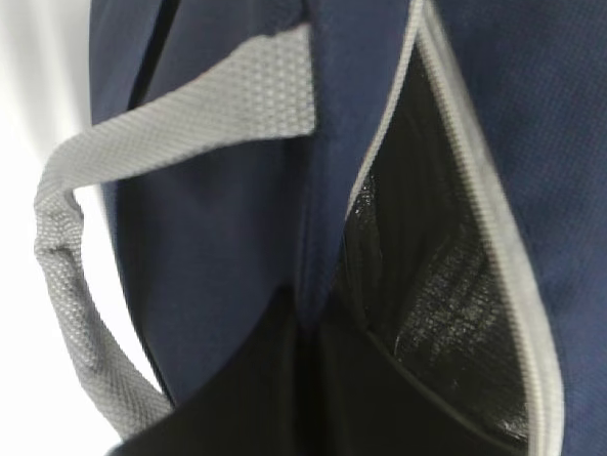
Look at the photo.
| the spot at 297,110 depth from viewpoint (cm) | 9 |
| the spot at 548,196 depth estimate (cm) | 9 |
| depth reading for the spot at 93,277 (cm) | 30 |
| the spot at 10,94 z-depth (cm) | 26 |
